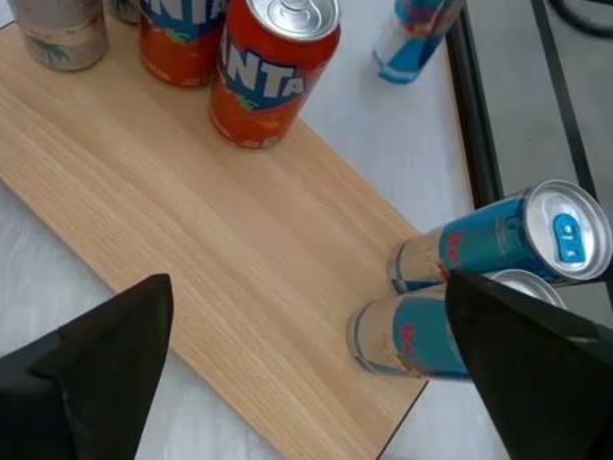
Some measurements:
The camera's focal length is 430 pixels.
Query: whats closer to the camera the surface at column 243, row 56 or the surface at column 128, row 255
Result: The surface at column 243, row 56
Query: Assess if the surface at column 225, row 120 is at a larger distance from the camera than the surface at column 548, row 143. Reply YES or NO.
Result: NO
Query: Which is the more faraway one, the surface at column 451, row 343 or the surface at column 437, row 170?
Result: The surface at column 437, row 170
